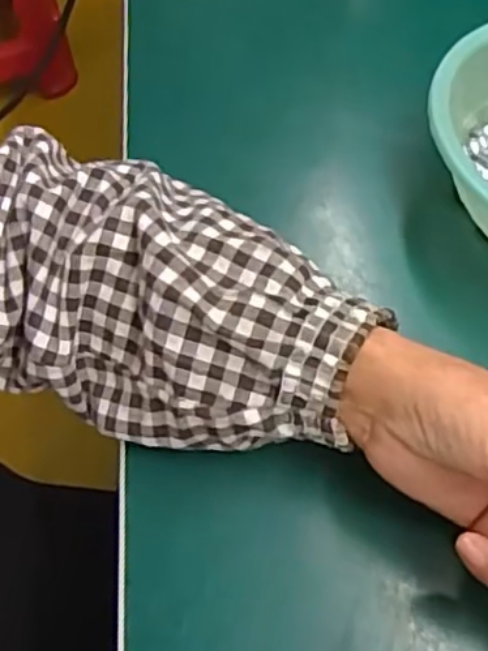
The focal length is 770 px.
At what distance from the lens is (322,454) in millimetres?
353

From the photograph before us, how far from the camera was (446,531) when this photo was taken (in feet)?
1.085

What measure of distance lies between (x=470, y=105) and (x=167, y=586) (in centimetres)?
30.2

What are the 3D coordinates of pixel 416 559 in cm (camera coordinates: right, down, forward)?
(7.2, 9.5, 32.5)

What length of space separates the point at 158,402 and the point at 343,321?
85mm

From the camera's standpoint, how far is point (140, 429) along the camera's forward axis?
335 mm

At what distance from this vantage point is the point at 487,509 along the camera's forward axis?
0.301m

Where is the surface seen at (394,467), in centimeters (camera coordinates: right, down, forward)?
(5.9, 5.4, 30.2)

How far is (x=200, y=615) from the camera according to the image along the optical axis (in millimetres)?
313

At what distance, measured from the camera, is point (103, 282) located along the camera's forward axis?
33.5cm

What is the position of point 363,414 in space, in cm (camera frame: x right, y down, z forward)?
(4.7, 3.3, 30.1)

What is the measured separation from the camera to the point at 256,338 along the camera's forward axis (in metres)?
0.301

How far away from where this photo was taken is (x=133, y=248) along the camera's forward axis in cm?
33.1

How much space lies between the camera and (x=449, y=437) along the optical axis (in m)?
0.272

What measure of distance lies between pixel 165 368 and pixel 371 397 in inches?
3.30
